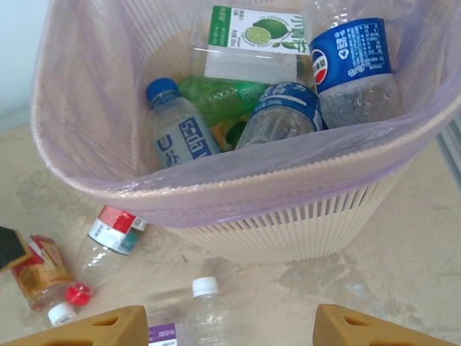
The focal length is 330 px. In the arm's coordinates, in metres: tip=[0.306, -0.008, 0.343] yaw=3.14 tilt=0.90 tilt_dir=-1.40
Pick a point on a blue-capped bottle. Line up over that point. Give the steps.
Blue-capped bottle: at (183, 138)
Going straight down, the gripper lands at: (293, 340)
Offset right in the picture ~ -0.072 m
Offset up in the picture ~ 0.159 m
Picture right, in the arm's axes = (cos(yaw), sin(yaw)) = (cos(3.14), sin(3.14)) = (-1.000, 0.002)
Picture up, in the arm's axes = (-sin(yaw), cos(yaw)) = (-0.002, -1.000)
Move = offset right * picture right + offset up * picture up = -0.072 * (-1.000, 0.002) + 0.159 * (-0.002, -1.000) = (0.072, -0.159) m
Goal = tip + move = (0.306, -0.008) + (0.072, -0.159) = (0.378, -0.167) m
Length of the move = sqrt(0.072**2 + (-0.159)**2) = 0.175 m
Lined up before the move (within 0.02 m)? 0.175 >= 0.02, so no
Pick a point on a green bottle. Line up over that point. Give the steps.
Green bottle: at (222, 100)
Going straight down, the gripper lands at: (293, 340)
Offset right in the picture ~ -0.048 m
Offset up in the picture ~ 0.232 m
Picture right, in the arm's axes = (cos(yaw), sin(yaw)) = (cos(3.14), sin(3.14)) = (-1.000, 0.002)
Picture up, in the arm's axes = (-sin(yaw), cos(yaw)) = (-0.002, -1.000)
Move = offset right * picture right + offset up * picture up = -0.048 * (-1.000, 0.002) + 0.232 * (-0.002, -1.000) = (0.048, -0.232) m
Goal = tip + move = (0.306, -0.008) + (0.048, -0.232) = (0.354, -0.240) m
Length of the move = sqrt(0.048**2 + (-0.232)**2) = 0.237 m
Lined up before the move (within 0.02 m)? 0.237 >= 0.02, so no
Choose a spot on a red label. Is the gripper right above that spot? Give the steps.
Red label: at (115, 218)
Going straight down, the gripper lands at: (293, 340)
Offset right in the picture ~ -0.215 m
Offset up in the picture ~ 0.146 m
Picture right, in the arm's axes = (cos(yaw), sin(yaw)) = (cos(3.14), sin(3.14)) = (-1.000, 0.002)
Picture up, in the arm's axes = (-sin(yaw), cos(yaw)) = (-0.002, -1.000)
Move = offset right * picture right + offset up * picture up = -0.215 * (-1.000, 0.002) + 0.146 * (-0.002, -1.000) = (0.215, -0.146) m
Goal = tip + move = (0.306, -0.008) + (0.215, -0.146) = (0.521, -0.154) m
Length of the move = sqrt(0.215**2 + (-0.146)**2) = 0.260 m
Lined up (within 0.02 m)? 0.260 >= 0.02, so no
